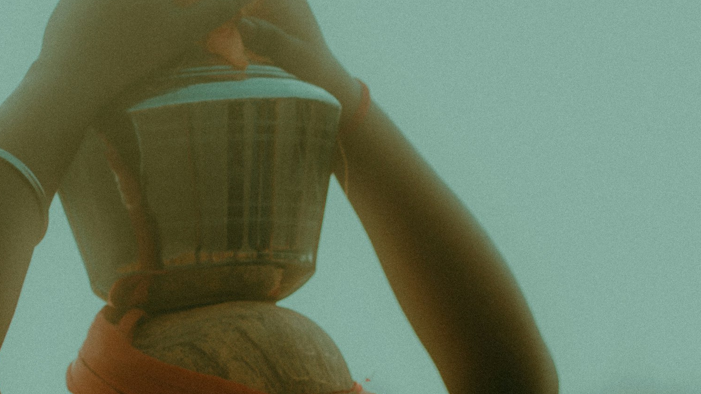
Relative to the white bracelet seen at (5, 160), the spot at pixel (474, 315) is further back by 30 centimetres.
The metal bucket seen at (203, 187) has a depth from the camera of 150 centimetres.
A string stretched from the spot at pixel (474, 315) to the white bracelet seen at (5, 160) would measure 44 centimetres.
Between the metal bucket seen at (203, 187) and the spot at pixel (204, 313), the distance is 8 centimetres.
distance from the spot at pixel (507, 341) to the spot at pixel (197, 348) is roughly 32 centimetres
The estimated depth of the spot at pixel (507, 341) from the camera is 169 centimetres.
